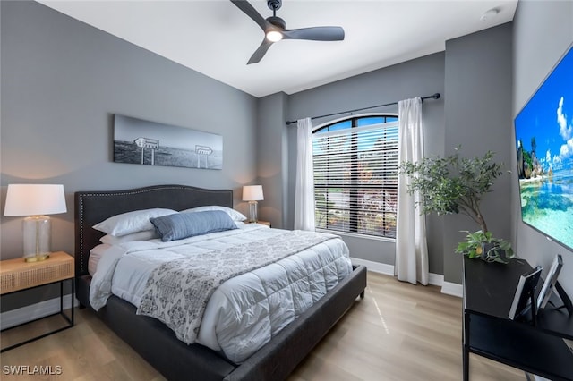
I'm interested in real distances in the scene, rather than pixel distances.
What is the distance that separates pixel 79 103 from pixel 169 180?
1.24 m

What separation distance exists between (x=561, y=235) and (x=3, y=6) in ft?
13.8

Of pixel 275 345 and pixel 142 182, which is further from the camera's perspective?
pixel 142 182

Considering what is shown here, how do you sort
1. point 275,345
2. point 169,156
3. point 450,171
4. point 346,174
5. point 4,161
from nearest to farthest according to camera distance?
point 275,345 → point 4,161 → point 450,171 → point 169,156 → point 346,174

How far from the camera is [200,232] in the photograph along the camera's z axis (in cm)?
271

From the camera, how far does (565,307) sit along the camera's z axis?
3.61ft

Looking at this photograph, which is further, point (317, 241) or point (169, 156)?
point (169, 156)

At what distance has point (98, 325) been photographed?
7.16 ft

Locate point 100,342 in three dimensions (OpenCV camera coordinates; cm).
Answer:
(-148, 121, 194)

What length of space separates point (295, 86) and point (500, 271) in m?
3.66

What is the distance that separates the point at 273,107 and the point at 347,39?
1.92 metres

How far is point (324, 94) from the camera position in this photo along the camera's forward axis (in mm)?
4059

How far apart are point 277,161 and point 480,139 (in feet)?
9.45

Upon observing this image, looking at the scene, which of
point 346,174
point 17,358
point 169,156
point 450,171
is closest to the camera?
point 17,358

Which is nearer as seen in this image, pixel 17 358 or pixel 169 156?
pixel 17 358

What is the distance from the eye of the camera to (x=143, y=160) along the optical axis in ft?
9.96

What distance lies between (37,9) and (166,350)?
127 inches

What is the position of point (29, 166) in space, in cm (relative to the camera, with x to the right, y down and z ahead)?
(-240, -22, 226)

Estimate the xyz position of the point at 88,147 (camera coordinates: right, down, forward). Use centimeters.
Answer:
(-214, -47, 262)

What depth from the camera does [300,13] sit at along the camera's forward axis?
2.37 metres

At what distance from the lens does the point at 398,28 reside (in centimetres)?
261

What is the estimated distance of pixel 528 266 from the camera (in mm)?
1722

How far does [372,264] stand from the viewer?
362cm
